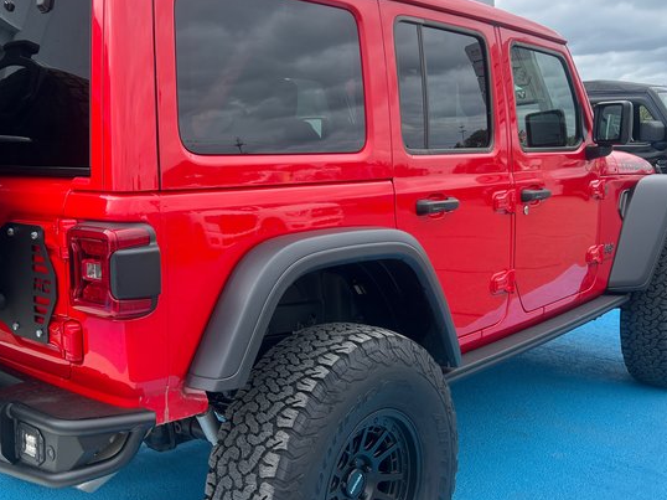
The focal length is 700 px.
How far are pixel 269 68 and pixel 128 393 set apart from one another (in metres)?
1.03

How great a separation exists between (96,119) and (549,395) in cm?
338

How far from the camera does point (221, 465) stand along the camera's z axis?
1.93 metres

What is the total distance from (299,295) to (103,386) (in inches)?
33.5

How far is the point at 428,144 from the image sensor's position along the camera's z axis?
269cm

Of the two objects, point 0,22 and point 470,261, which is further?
point 470,261

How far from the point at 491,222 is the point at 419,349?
0.84 meters

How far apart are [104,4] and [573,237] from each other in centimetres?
264

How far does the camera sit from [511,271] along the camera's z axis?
10.3 ft

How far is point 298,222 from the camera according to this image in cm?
211

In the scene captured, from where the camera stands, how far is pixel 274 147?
2.10m

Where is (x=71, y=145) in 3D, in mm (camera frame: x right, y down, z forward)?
(-720, -286, 1882)

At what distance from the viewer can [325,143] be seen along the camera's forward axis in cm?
227

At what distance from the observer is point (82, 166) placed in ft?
6.02

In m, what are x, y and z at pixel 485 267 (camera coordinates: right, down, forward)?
(0.62, 0.07, 2.94)

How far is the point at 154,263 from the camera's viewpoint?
5.53 feet

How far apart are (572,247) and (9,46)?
2.72m

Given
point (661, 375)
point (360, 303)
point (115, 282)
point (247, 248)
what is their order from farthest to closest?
1. point (661, 375)
2. point (360, 303)
3. point (247, 248)
4. point (115, 282)

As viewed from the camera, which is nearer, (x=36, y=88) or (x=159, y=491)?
(x=36, y=88)

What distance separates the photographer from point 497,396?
167 inches

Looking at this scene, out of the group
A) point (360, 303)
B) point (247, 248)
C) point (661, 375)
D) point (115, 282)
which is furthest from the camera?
point (661, 375)

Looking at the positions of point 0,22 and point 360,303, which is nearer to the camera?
point 0,22

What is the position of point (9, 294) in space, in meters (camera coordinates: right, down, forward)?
(-0.94, 0.13, 1.97)
